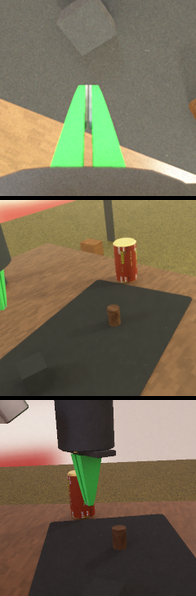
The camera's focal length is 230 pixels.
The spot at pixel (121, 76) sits 32.4 cm from the camera.
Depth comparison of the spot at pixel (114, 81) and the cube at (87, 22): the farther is the spot at pixel (114, 81).
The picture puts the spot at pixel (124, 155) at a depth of 43.2 cm.
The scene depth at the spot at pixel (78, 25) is 23.0 cm.
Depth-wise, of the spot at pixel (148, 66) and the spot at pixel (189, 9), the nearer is the spot at pixel (189, 9).
